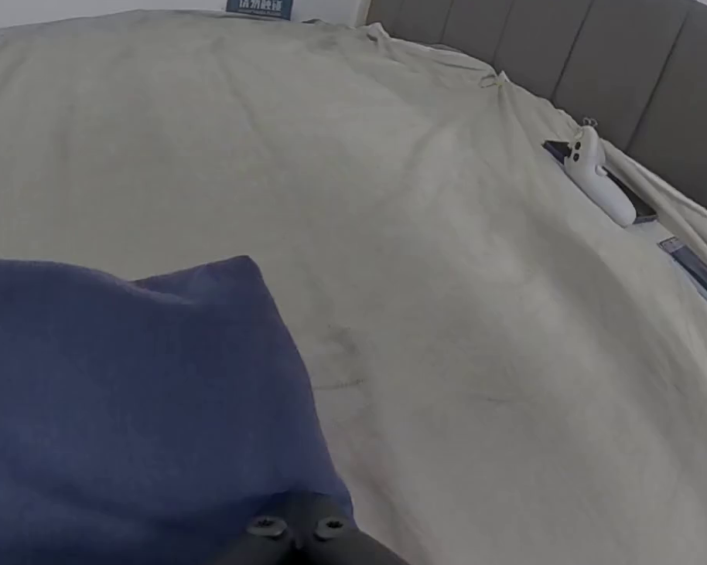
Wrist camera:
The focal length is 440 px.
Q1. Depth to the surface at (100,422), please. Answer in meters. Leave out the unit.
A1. 0.108

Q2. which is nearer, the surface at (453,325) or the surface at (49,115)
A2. surface at (453,325)

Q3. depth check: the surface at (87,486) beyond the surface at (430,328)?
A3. no

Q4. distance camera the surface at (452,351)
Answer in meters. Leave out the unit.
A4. 0.206

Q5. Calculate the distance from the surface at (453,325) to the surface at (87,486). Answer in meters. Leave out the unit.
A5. 0.179

